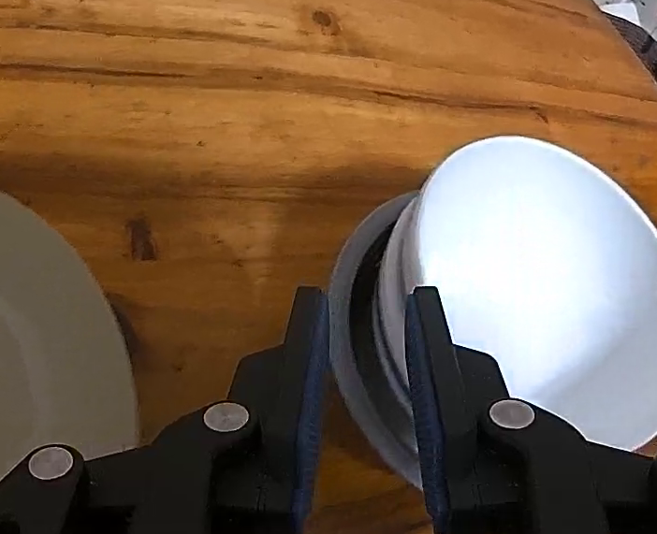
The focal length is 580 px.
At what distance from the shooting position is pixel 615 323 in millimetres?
177

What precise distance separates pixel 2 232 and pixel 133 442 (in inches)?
3.01

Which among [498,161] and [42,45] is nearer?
[498,161]

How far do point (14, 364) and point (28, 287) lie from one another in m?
0.024

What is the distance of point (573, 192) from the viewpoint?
0.615 feet

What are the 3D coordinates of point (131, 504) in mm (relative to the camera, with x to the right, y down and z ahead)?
(-27, 34, 72)

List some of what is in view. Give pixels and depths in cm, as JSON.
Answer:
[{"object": "white bowl", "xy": [544, 290], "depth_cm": 17.6}, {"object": "round wooden bench", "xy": [179, 19], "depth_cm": 28.2}]

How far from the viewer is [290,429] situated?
0.085m

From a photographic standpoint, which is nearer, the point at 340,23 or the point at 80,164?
the point at 80,164

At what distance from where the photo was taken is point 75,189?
214mm

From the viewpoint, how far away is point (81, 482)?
7.2cm

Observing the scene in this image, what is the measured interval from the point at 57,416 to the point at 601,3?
1055 millimetres

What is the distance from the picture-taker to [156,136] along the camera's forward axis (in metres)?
0.240

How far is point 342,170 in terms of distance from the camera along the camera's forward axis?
265 mm

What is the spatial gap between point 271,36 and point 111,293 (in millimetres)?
175

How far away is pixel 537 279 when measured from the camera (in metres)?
0.176

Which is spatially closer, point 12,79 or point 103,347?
point 103,347

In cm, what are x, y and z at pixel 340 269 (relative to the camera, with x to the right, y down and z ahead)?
(0.4, 0.1, 18.9)
